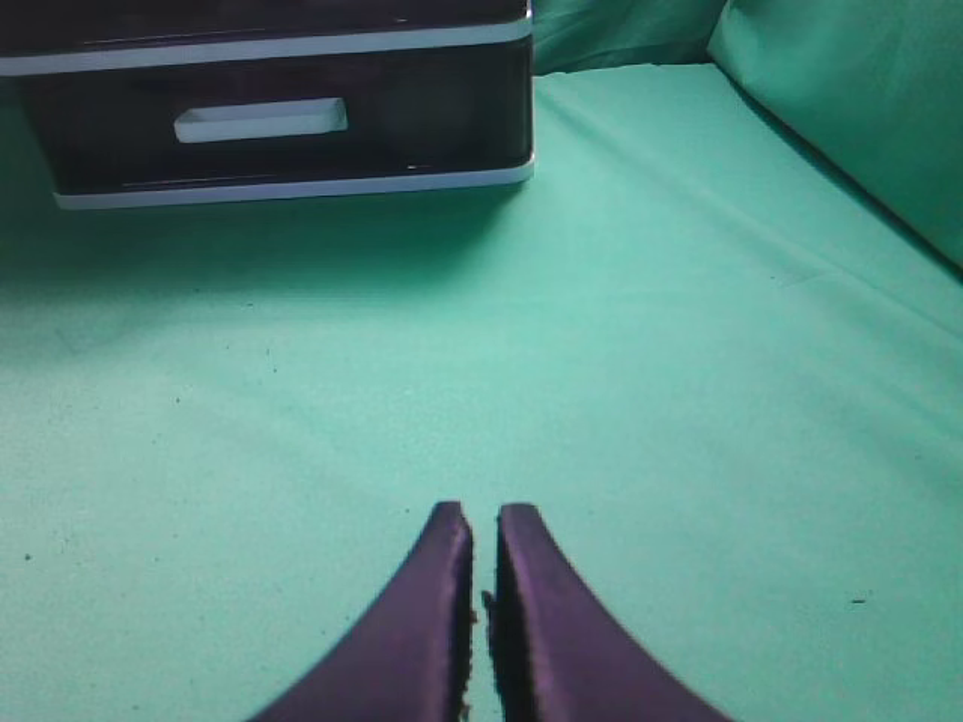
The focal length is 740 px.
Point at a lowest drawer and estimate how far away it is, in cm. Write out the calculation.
Pixel: (273, 127)
Opposite edges: (31, 122), (531, 89)
Apparent span = sqrt((531 - 31)^2 + (122 - 89)^2) = 501 px
Actual span ≈ 31.6 cm
Distance = focal length * actual span / apparent span = 740 * 31.6 / 501 = 46.7 cm
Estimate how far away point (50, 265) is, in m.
0.449
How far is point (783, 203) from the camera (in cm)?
44.8
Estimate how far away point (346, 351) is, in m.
0.366
